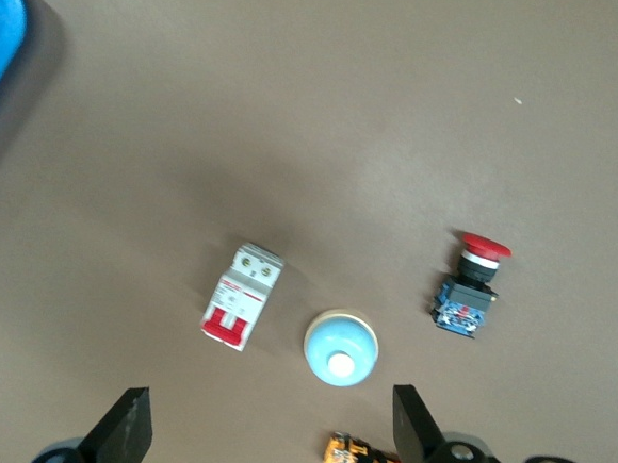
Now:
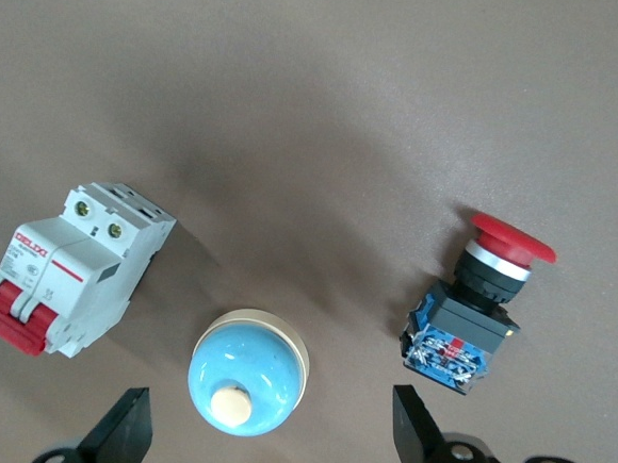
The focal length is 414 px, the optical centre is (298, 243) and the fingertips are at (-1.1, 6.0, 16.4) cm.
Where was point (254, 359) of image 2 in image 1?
[349, 336]
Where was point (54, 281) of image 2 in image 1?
[245, 303]
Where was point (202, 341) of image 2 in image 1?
[312, 331]
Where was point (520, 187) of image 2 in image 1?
[487, 215]
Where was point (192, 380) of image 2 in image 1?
[310, 356]
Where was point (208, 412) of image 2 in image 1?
[324, 373]
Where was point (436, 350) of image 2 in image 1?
[454, 315]
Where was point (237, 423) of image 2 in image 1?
[346, 375]
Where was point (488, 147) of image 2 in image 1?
[465, 195]
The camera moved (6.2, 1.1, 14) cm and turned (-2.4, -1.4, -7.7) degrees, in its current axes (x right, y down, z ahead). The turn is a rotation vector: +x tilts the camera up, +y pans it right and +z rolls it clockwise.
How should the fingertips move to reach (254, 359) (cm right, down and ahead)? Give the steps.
Match in image 1: (349, 336)
Lens distortion: small
Without the rotation = (349, 336) rotated by (2.4, 1.4, 7.7) degrees = (347, 325)
Parallax in x = 347 − 254 = 93 px
Pixels from centre = 347 − 298 = 49 px
Depth = (focal length × move right − pixels from centre × move ahead) ÷ parallax = (414 × 6.2 − 49 × 14) ÷ 93 = (2566.8 − 686) ÷ 93 = 1880.8 ÷ 93 = 20.2 cm
Right of the camera = (x − centre x) × depth ÷ focal length = (254 − 298) × 20.2 ÷ 414 = -2.1 cm
Down from the camera = (y − centre y) × depth ÷ focal length = (359 − 243) × 20.2 ÷ 414 = 5.7 cm
Offset = (right, down, depth) − fingertips = (-2.1, 5.7, 20.2) − (-1.1, 6.0, 16.4) = (-1.0, -0.3, 3.8) cm
Between the fingers? no
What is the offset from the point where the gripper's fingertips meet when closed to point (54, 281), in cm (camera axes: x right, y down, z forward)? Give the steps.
Match in image 1: (245, 303)
Lens distortion: small
Without the rotation = (245, 303) rotated by (2.4, 1.4, 7.7) degrees = (249, 278)
Parallax in x = 249 − 54 = 195 px
Pixels from centre = 249 − 298 = -49 px
Depth = (focal length × move right − pixels from centre × move ahead) ÷ parallax = (414 × 6.2 − (-49) × 14) ÷ 195 = (2566.8 − (-686)) ÷ 195 = 3252.8 ÷ 195 = 16.7 cm
Right of the camera = (x − centre x) × depth ÷ focal length = (54 − 298) × 16.7 ÷ 414 = -9.8 cm
Down from the camera = (y − centre y) × depth ÷ focal length = (281 − 243) × 16.7 ÷ 414 = 1.5 cm
Offset = (right, down, depth) − fingertips = (-9.8, 1.5, 16.7) − (-1.1, 6.0, 16.4) = (-8.7, -4.5, 0.3) cm
Between the fingers? no
